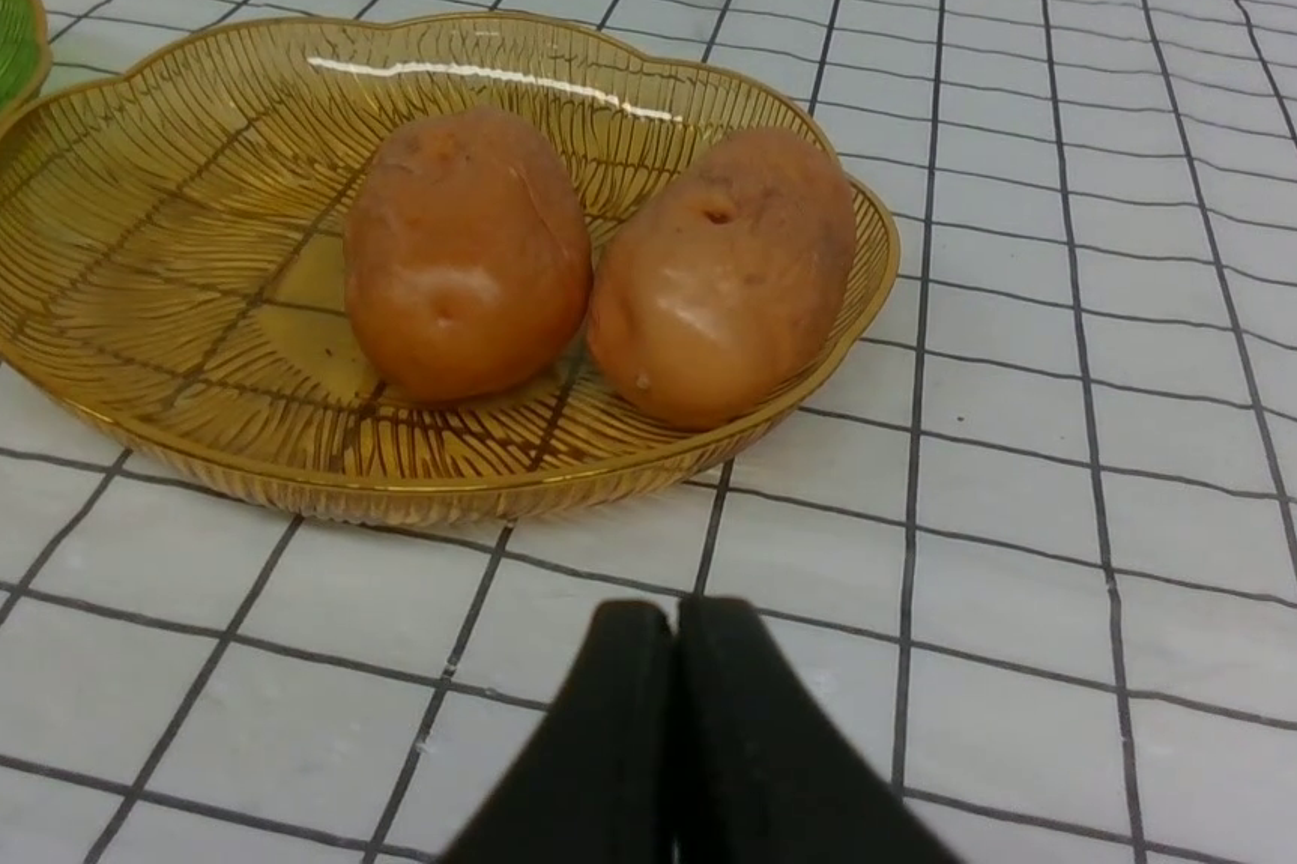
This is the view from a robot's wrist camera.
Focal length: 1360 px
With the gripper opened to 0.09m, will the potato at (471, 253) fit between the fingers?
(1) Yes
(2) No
1
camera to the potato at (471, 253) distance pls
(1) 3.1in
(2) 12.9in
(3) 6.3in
2
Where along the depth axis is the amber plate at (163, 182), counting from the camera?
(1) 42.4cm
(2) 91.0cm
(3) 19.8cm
1
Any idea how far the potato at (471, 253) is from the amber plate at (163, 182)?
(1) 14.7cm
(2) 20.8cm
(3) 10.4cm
1
